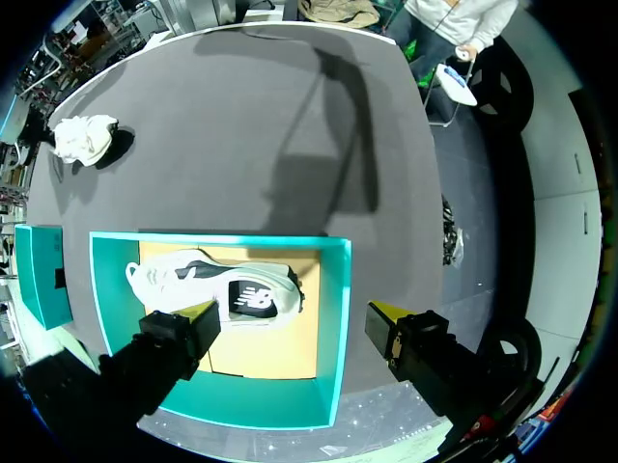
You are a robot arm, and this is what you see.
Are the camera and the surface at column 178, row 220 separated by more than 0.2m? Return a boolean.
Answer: true
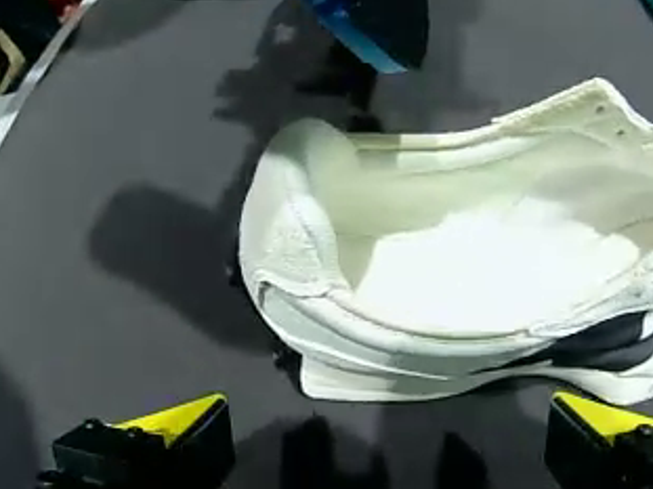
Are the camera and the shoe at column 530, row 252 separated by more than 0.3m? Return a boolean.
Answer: false
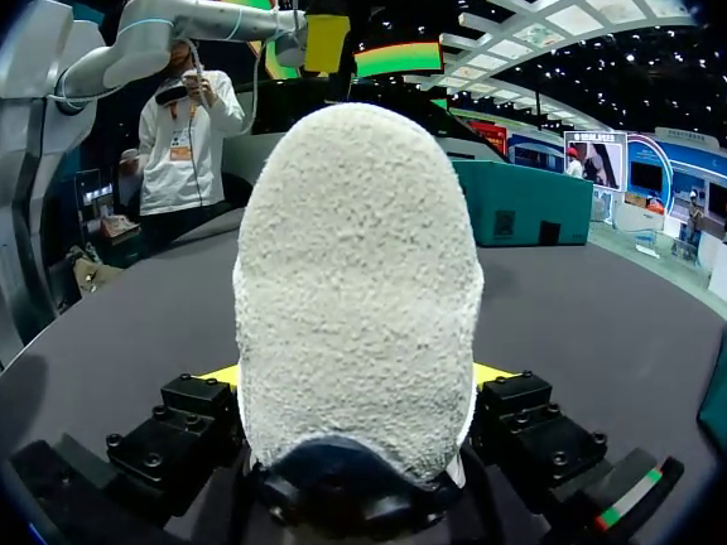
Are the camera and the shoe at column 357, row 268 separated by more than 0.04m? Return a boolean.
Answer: true
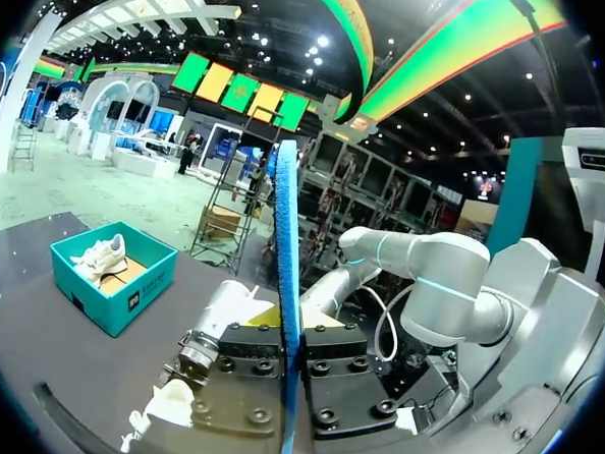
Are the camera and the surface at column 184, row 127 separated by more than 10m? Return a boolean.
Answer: false
